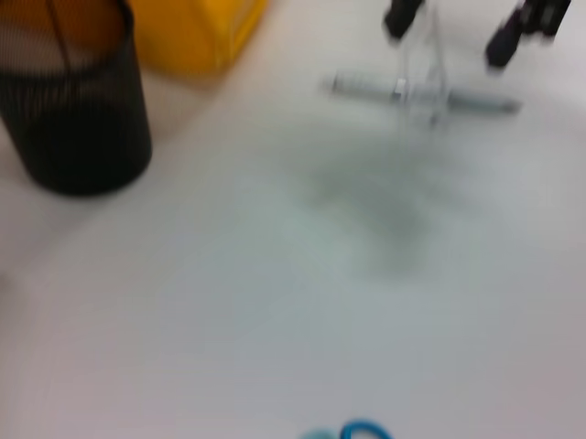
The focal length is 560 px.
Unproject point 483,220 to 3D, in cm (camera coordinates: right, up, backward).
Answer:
(12.7, 0.0, -36.2)

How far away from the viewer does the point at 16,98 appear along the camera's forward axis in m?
0.269

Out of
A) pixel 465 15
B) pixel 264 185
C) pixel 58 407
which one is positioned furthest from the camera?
pixel 465 15

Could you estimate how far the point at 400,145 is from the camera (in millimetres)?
393

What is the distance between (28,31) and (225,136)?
0.132 m

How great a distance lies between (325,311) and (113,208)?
14.2cm

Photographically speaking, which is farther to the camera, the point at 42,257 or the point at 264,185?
the point at 264,185

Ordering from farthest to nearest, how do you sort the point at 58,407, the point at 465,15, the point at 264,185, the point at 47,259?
the point at 465,15 > the point at 264,185 > the point at 47,259 > the point at 58,407

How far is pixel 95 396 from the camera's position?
0.279m

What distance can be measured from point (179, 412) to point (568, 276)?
24.2cm

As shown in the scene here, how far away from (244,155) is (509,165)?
0.606ft

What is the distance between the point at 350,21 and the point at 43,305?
32.6 centimetres

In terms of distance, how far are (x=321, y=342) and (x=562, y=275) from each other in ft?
0.519

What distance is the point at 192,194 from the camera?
0.352 m

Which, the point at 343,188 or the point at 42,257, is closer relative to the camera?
the point at 42,257

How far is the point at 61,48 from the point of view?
33.5cm

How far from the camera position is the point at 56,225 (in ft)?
1.084

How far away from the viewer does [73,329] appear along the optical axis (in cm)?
29.6

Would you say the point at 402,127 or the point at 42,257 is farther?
the point at 402,127

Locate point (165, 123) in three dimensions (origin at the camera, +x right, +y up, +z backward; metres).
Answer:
(-0.083, 0.068, -0.384)

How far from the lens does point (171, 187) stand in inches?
13.90

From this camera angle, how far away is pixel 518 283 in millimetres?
338

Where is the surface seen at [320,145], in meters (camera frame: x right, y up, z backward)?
(0.024, 0.052, -0.385)
